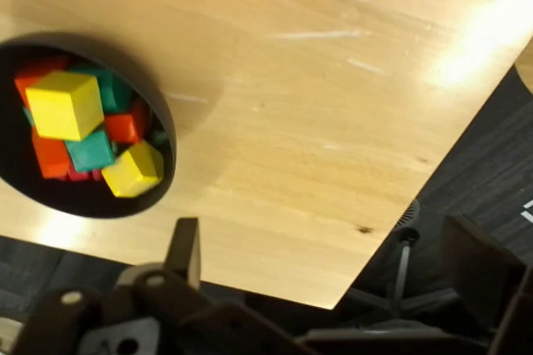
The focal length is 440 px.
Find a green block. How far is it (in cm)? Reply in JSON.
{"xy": [91, 153], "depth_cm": 34.5}
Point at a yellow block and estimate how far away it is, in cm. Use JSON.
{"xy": [64, 96], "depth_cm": 29.8}
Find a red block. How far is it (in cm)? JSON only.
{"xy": [40, 66], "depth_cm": 33.6}
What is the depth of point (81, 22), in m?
0.345
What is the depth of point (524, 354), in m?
0.079
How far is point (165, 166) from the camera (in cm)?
38.0
